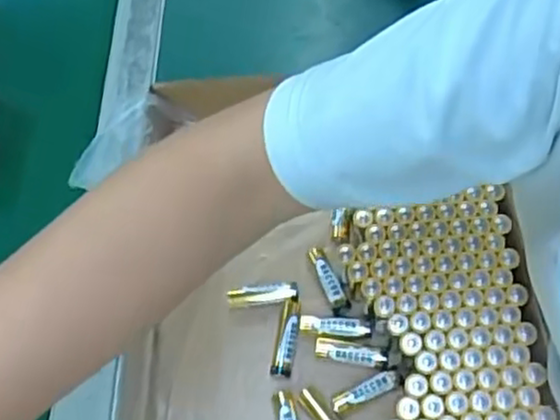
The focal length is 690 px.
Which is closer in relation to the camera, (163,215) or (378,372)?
(163,215)

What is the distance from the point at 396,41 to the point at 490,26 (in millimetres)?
50

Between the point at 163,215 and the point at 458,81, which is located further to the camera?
the point at 163,215

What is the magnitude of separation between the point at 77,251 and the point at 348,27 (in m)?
0.369

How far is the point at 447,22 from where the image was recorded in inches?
11.73

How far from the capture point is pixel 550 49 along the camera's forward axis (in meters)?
0.261

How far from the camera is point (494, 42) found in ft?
0.910

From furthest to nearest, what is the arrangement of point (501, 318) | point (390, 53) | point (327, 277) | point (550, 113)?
point (327, 277), point (501, 318), point (390, 53), point (550, 113)

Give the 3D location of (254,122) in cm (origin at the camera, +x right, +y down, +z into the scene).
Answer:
(-1.3, -4.6, 35.9)

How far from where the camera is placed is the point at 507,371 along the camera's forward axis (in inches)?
16.51

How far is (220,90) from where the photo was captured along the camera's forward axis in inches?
20.93

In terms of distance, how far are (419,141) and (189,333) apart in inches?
10.24

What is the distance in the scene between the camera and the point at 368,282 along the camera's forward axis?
451 millimetres

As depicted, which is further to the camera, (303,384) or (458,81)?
(303,384)

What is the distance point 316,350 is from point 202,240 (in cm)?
15.5

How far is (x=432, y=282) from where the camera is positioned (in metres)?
0.447

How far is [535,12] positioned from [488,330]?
22.8 centimetres

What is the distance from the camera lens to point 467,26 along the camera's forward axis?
0.946 ft

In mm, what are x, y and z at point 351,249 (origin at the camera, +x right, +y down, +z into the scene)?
(48, 26, 463)

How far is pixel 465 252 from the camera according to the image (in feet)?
1.493

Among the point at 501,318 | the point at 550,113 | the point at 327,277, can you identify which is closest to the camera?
the point at 550,113

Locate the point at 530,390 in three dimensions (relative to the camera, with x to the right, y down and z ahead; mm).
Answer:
(151, 107, 414)

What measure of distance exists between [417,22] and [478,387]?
0.226 meters
